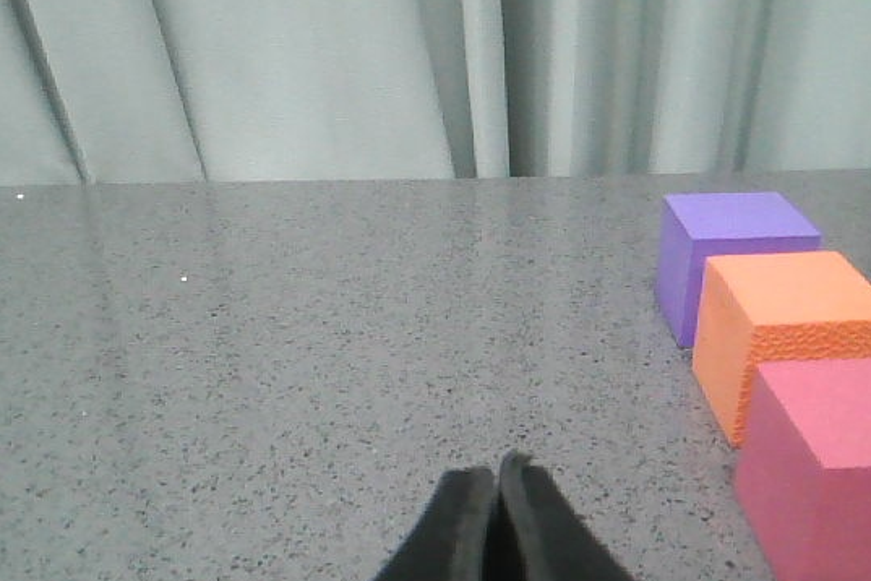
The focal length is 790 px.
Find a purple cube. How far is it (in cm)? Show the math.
Pixel: (703, 224)
Endpoints: (657, 287), (779, 193)
Size in the image = sqrt((779 - 657)^2 + (287 - 193)^2) = 154 px
Real size ≈ 7.8 cm
Depth = focal length * real size / size in the image = 790 * 7.8 / 154 = 40.0 cm
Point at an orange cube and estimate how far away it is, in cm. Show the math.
Pixel: (777, 305)
Endpoints: (694, 369), (858, 272)
Size in the image = sqrt((858 - 694)^2 + (369 - 272)^2) = 191 px
Real size ≈ 8.0 cm
Depth = focal length * real size / size in the image = 790 * 8.0 / 191 = 33.1 cm
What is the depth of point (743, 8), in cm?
59.3
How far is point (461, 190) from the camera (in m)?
0.60
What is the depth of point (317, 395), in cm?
36.7
